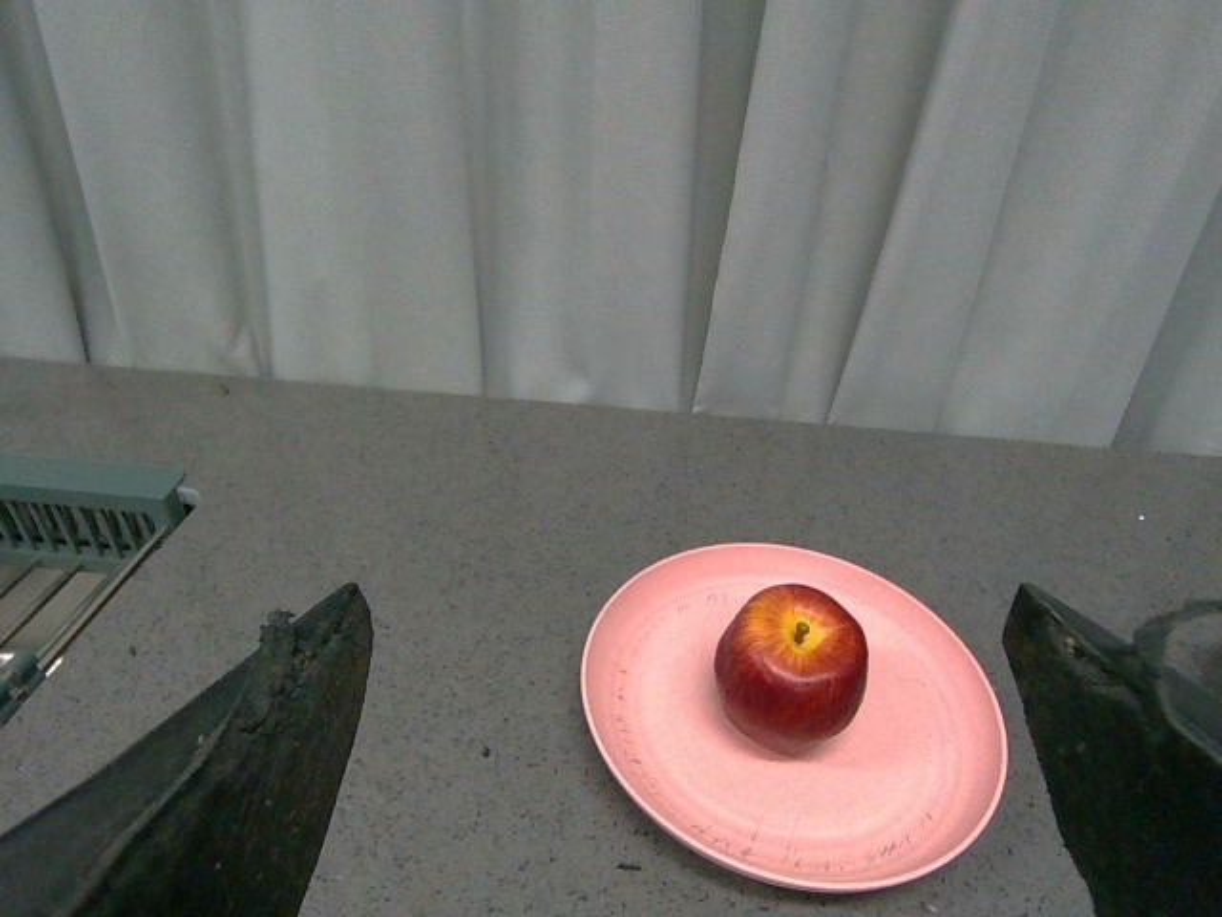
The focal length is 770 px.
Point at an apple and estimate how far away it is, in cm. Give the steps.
Position in the image: (793, 665)
Edges: (745, 732), (840, 605)
Span in the image = sqrt((840 - 745)**2 + (732 - 605)**2) = 159 px
Actual span ~ 8.1 cm
Distance = focal length * actual span / span in the image = 770 * 8.1 / 159 = 39.2 cm
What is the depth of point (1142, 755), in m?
0.076
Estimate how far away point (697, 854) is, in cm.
36.4
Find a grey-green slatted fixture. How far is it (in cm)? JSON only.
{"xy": [77, 518], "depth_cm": 60.3}
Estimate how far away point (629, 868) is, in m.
0.357
